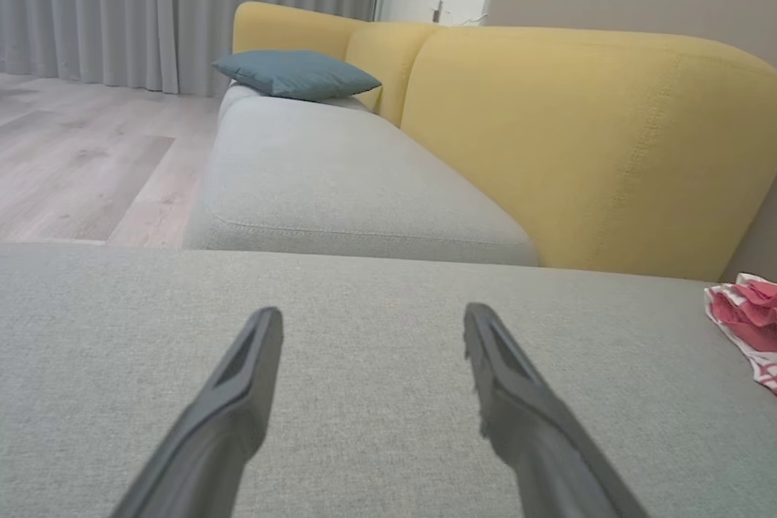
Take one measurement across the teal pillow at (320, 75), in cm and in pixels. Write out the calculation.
Real size ≈ 55.5 cm
Opposite edges: (227, 75), (372, 75)
Size in the image = 372 − 227 = 145 px
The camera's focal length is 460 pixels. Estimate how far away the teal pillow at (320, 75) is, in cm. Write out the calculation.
Depth = focal length × real size ÷ size in the image = 460 × 55.5 ÷ 145 = 176.1 cm
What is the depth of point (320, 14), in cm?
270.8
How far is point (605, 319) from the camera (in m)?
0.441
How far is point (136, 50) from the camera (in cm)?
326.9
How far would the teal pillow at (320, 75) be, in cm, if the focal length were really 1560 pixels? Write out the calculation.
Depth = focal length × real size ÷ size in the image = 1560 × 55.5 ÷ 145 = 597.1 cm
